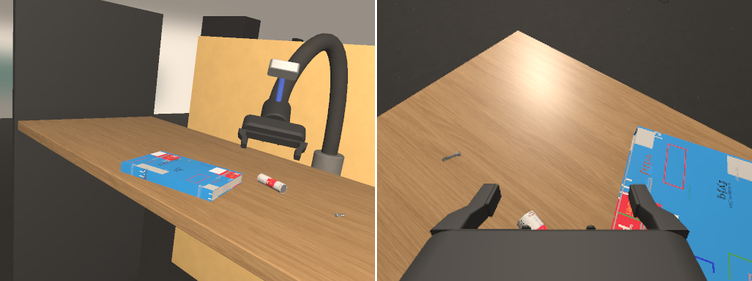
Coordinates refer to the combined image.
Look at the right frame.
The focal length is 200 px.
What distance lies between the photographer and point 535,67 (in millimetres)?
360

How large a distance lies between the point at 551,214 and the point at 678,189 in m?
0.147

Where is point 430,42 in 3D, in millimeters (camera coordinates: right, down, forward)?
(-1016, -749, 1640)

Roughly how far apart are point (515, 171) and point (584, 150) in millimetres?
93

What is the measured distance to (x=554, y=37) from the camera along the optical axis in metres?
1.720

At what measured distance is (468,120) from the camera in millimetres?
299

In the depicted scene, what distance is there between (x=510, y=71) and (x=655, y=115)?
9.76 inches

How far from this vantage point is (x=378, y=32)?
5.544ft

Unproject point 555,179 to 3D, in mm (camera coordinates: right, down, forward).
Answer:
(-10, 48, 254)

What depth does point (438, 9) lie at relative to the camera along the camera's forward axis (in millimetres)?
1885

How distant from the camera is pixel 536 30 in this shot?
175.6cm

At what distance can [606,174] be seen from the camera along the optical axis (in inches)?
10.11

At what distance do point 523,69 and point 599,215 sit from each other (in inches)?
10.45

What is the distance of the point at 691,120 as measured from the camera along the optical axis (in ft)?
0.996

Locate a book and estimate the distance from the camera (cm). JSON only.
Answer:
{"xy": [744, 227], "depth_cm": 20.4}
